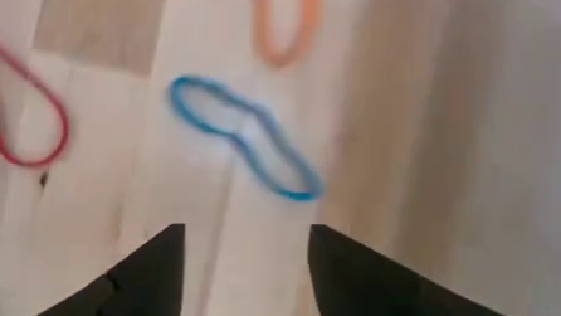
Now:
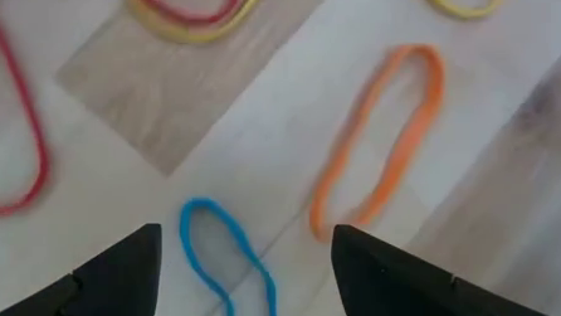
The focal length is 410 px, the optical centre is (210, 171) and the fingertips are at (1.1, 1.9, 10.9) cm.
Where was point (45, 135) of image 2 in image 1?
[51, 89]
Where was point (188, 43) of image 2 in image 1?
out of view
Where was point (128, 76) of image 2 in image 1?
[84, 19]
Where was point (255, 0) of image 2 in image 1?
out of view
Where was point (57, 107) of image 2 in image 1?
[47, 67]
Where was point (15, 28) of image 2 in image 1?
out of view
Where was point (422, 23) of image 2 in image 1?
out of view
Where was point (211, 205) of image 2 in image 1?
[190, 79]
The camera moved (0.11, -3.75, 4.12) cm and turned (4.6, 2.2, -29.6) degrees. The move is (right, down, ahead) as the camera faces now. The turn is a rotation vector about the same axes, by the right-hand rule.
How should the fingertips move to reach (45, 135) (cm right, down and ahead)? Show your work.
Same point in image 1: (51, 89)
Lens distortion: small
Without the rotation = (51, 89) rotated by (-4.6, -2.2, 29.6) degrees = (90, 50)
Parallax in y = 50 - 135 = -85 px
Pixels from centre = 50 - 171 = -121 px
Depth = (focal length * move down - pixels from centre * move ahead) / parallax = (410 * (-3.75) - (-121) * 4.12) / (-85) = (-1537.5 - (-498.52)) / (-85) = -1038.98 / (-85) = 12.2 cm
Right of the camera = (x - centre x) * depth / focal length = (45 - 210) * 12.2 / 410 = -4.9 cm
Down from the camera = (y - centre y) * depth / focal length = (135 - 171) * 12.2 / 410 = -1.1 cm
From the fingertips = (right, down, depth) - fingertips = (-4.9, -1.1, 12.2) - (1.1, 1.9, 10.9) = (-6.0, -3.0, 1.3) cm
If I closed now, would that point be between the fingertips? no
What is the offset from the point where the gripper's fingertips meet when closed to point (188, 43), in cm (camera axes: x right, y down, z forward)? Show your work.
Same point in image 1: out of view, so can't triangulate
Depth ~ 12.9 cm
Right of the camera = (x - centre x) * depth / focal length = (188 - 210) * 12.9 / 410 = -0.7 cm
Down from the camera = (y - centre y) * depth / focal length = (43 - 171) * 12.9 / 410 = -4.0 cm
From the fingertips = (right, down, depth) - fingertips = (-0.7, -4.0, 12.9) - (1.1, 1.9, 10.9) = (-1.8, -5.9, 2.0) cm
If I closed now, would that point be between the fingertips? no
